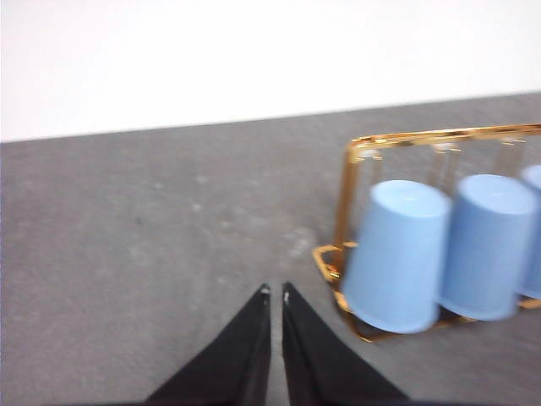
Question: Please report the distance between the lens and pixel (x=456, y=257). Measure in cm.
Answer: Depth: 32.9 cm.

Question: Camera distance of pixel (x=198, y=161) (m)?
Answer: 0.645 m, roughly.

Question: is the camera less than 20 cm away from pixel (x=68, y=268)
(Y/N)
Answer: N

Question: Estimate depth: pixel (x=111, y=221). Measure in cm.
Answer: Roughly 50.8 cm from the viewpoint.

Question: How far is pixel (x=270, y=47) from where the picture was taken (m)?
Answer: Pixel (x=270, y=47) sits about 0.716 m away.

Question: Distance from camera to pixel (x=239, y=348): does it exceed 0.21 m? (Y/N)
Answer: N

